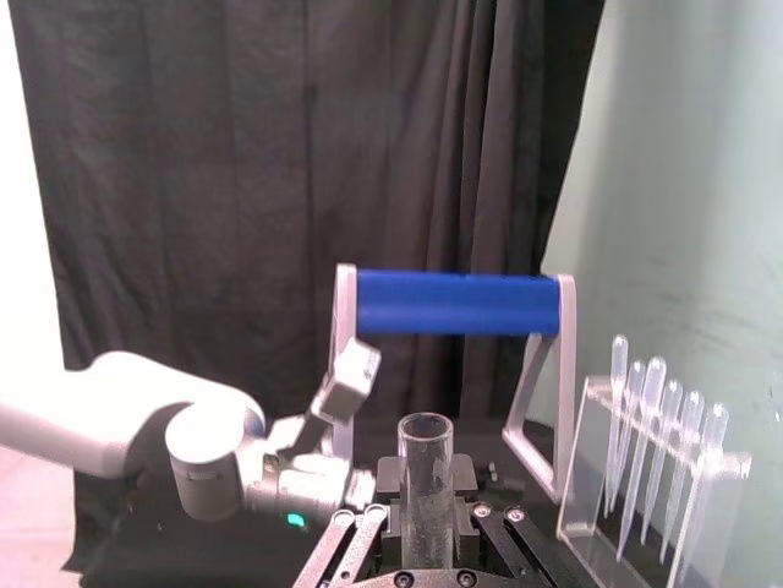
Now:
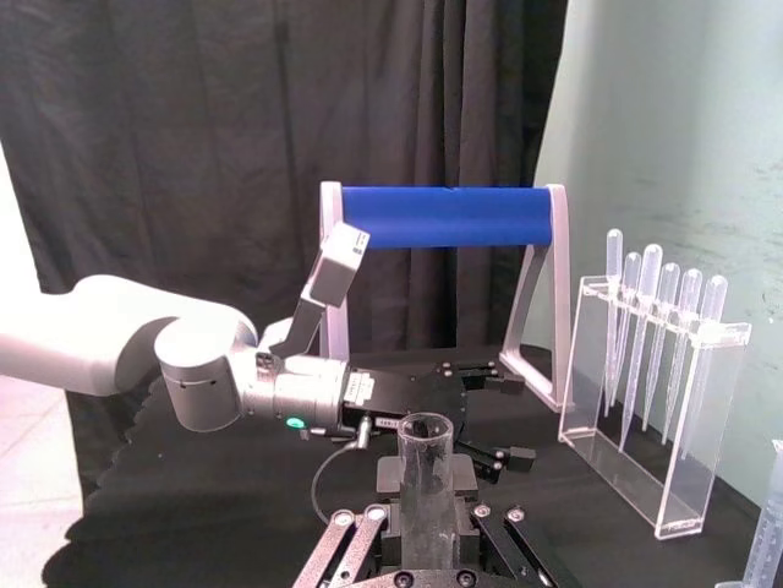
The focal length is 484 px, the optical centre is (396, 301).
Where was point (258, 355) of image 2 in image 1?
[266, 456]
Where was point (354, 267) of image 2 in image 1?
[363, 391]
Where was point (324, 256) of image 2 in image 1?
[337, 380]
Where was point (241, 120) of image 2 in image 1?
[265, 173]
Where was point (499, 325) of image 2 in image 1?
[504, 397]
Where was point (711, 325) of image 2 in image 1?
[711, 454]
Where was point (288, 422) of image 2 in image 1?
[288, 518]
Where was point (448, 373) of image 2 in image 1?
hidden
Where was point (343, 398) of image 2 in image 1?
[344, 501]
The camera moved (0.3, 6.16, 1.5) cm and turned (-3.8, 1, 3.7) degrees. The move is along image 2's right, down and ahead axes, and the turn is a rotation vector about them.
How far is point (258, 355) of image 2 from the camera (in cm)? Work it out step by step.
In image 1: (266, 456)
Lens distortion: small
Corrected for the turn = (266, 456) rotated by (3.8, -1, -3.7) degrees = (269, 430)
Shift in y = 430 - 355 = 75 px
Pixels from centre = 430 - 301 = 129 px
Depth = (focal length * move down - pixels from centre * move ahead) / shift = (484 * 6.16 - 129 * 1.5) / 75 = (2981.44 - 193.5) / 75 = 2787.94 / 75 = 37.2 cm
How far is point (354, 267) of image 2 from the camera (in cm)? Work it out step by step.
In image 1: (363, 391)
Lens distortion: small
Corrected for the turn = (363, 391) rotated by (3.8, -1, -3.7) degrees = (360, 360)
Shift in y = 360 - 267 = 93 px
Pixels from centre = 360 - 301 = 59 px
Depth = (focal length * move down - pixels from centre * move ahead) / shift = (484 * 6.16 - 59 * 1.5) / 93 = (2981.44 - 88.5) / 93 = 2892.94 / 93 = 31.1 cm
